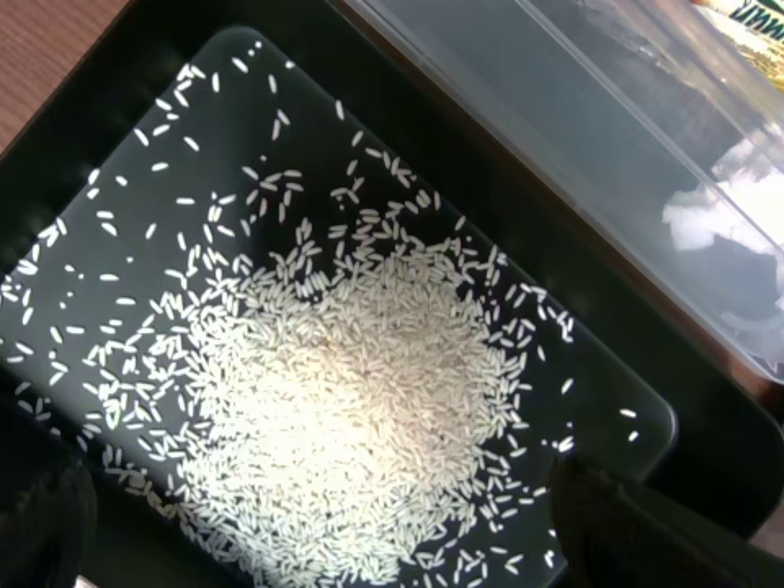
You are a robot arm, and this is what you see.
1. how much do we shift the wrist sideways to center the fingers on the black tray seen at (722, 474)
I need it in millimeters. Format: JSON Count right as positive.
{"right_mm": 153}
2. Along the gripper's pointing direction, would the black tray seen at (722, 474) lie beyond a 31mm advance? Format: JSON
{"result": true}
